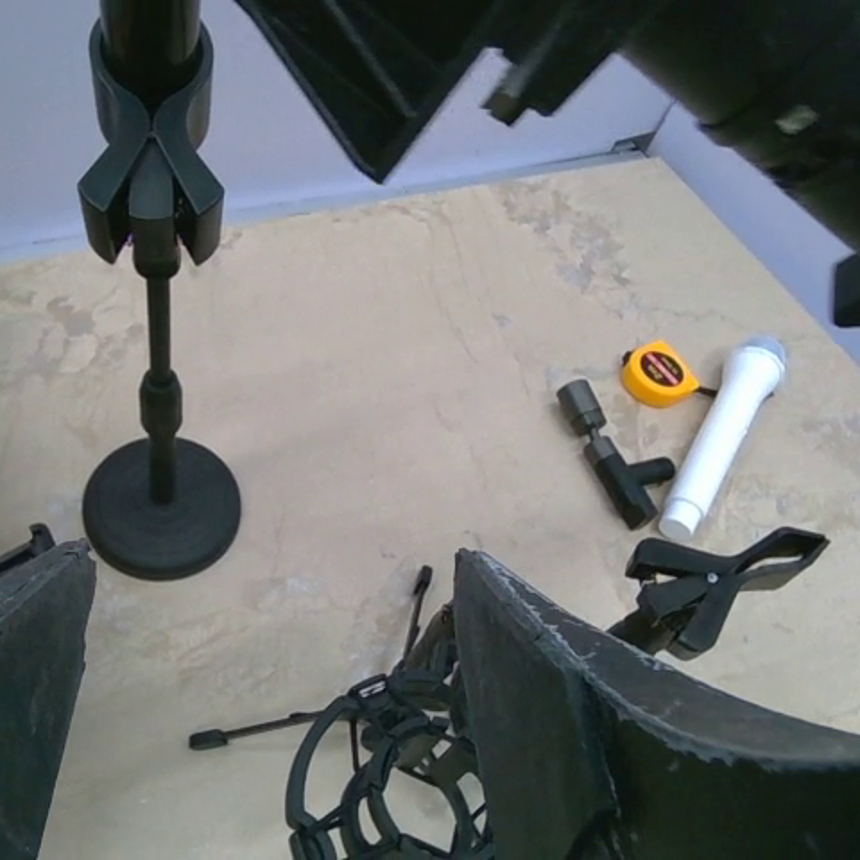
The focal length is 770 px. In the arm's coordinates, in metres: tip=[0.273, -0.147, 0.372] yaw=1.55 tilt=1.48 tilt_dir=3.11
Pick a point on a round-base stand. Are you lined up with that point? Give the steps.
Round-base stand: at (160, 541)
Spot straight below the gripper: (213, 854)
Offset right in the image ≈ -0.051 m
Offset up in the image ≈ 0.184 m
Image right, in the arm's axes = (cos(yaw), sin(yaw)) = (cos(1.55), sin(1.55)) = (0.021, 1.000)
Image up, in the arm's axes = (-sin(yaw), cos(yaw)) = (-1.000, 0.021)
Move = offset right * image right + offset up * image up = -0.051 * (0.021, 1.000) + 0.184 * (-1.000, 0.021) = (-0.185, -0.047) m
New position = tip + move = (0.273, -0.147) + (-0.185, -0.047) = (0.088, -0.194) m
Distance to move = sqrt((-0.185)^2 + (-0.047)^2) = 0.191 m
Lined up (within 0.02 m)? 0.191 >= 0.02, so no
